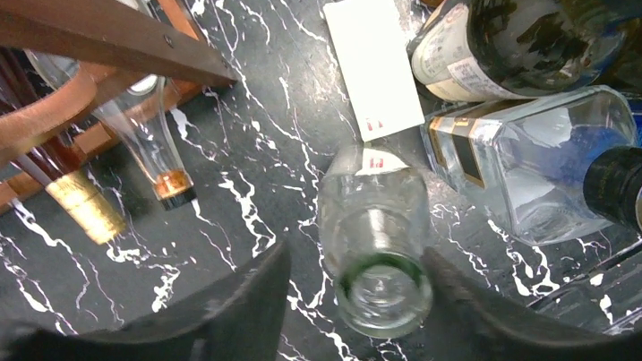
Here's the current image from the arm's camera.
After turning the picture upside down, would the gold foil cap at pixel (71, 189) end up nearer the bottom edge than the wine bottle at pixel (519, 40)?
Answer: no
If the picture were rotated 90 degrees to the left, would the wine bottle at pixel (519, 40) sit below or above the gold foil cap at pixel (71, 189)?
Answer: above
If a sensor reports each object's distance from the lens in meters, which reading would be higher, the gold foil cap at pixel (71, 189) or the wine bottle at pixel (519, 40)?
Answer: the gold foil cap
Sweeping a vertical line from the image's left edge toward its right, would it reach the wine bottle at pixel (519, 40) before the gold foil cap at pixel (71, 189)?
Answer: no
